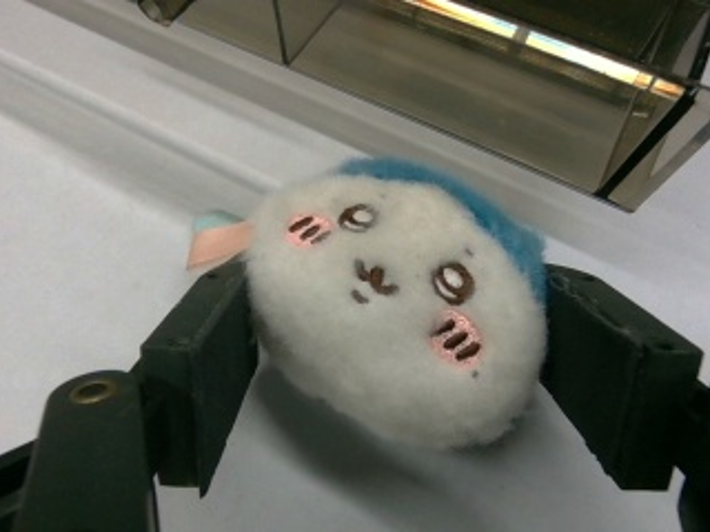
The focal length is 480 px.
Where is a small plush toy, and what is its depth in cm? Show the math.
Position in the image: (396, 304)
Edge pixels: (254, 211), (537, 378)
Span in pixels = √((537 − 254)² + (378 − 211)²) = 329 px
Physical span ≈ 5.4 cm
Depth = focal length × physical span / span in pixels = 480 × 5.4 / 329 = 7.9 cm
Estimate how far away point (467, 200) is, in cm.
8.1
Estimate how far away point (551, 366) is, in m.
0.085
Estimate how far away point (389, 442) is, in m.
0.103
